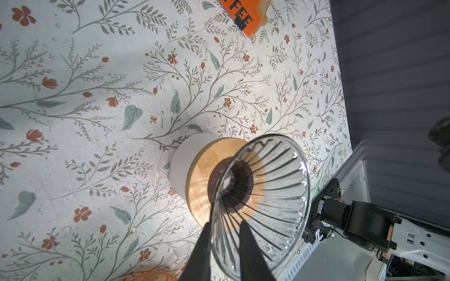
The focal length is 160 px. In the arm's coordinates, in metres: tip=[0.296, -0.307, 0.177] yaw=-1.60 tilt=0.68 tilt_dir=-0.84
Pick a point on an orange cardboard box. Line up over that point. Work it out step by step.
Orange cardboard box: at (247, 12)
Going straight down, the gripper lands at: (188, 196)
Error right in the image ≈ 0.118 m
Error up in the image ≈ 0.244 m
Image right, in the arm's axes = (cos(yaw), sin(yaw)) = (cos(-1.60), sin(-1.60)) = (-0.029, -1.000)
Image up, in the arm's axes = (-sin(yaw), cos(yaw)) = (1.000, -0.029)
Move = error right × image right + error up × image up = 0.118 × (-0.029, -1.000) + 0.244 × (1.000, -0.029) = (0.241, -0.125) m
Goal = tip + move = (0.296, -0.307) + (0.241, -0.125) = (0.537, -0.432) m
Distance to move = √(0.241² + (-0.125)²) = 0.271 m
Lined up already (within 0.02 m)? 0.271 ≥ 0.02, so no
